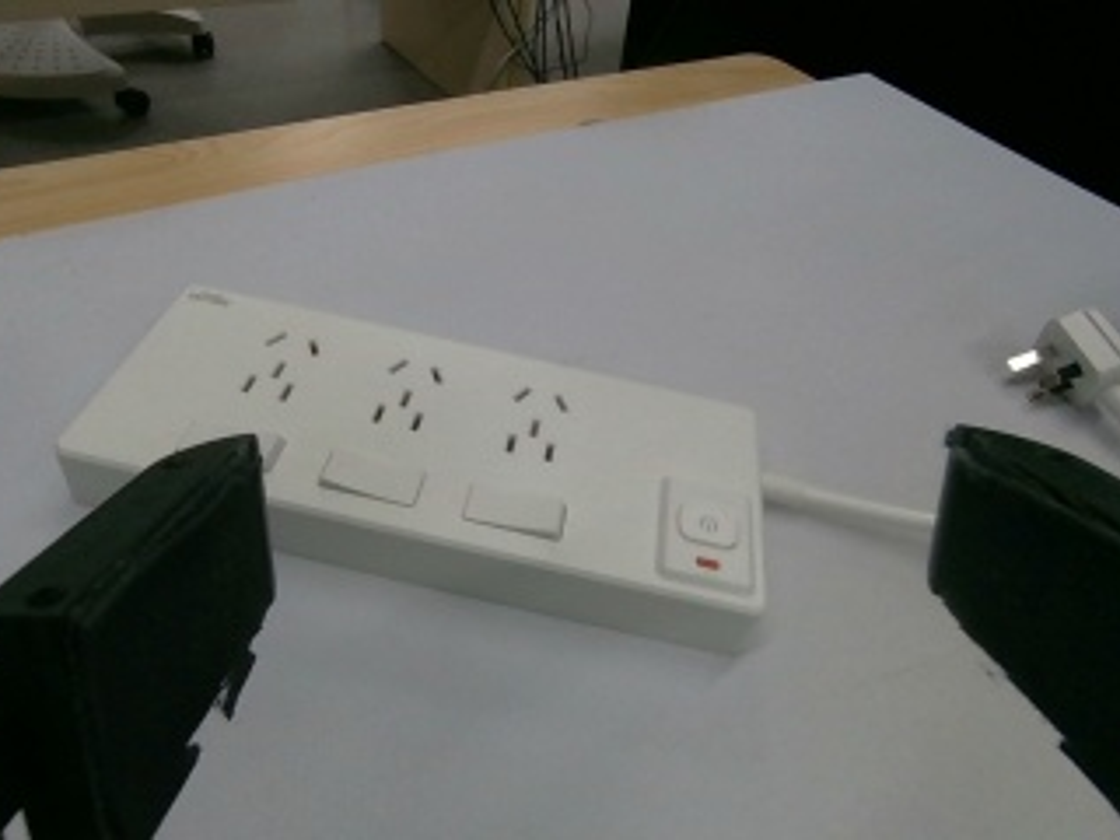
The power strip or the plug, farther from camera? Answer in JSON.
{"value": "plug"}
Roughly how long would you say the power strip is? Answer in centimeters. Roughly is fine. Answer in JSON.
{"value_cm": 21}
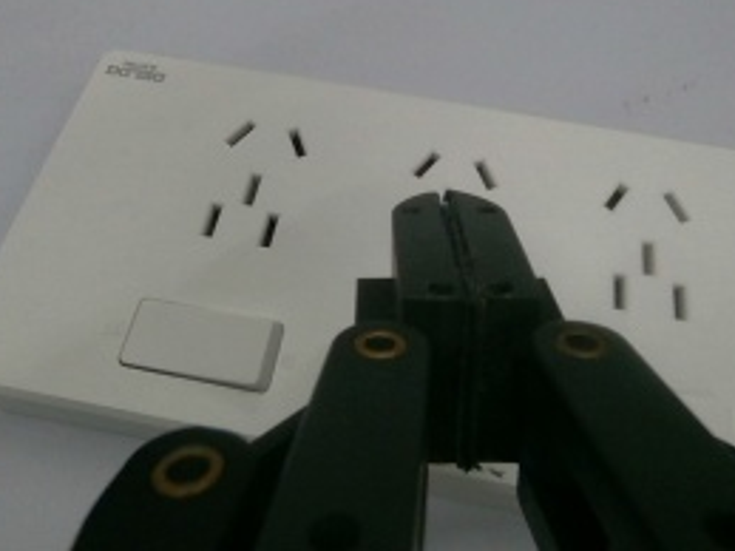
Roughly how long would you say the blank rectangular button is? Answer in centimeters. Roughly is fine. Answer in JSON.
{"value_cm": 3}
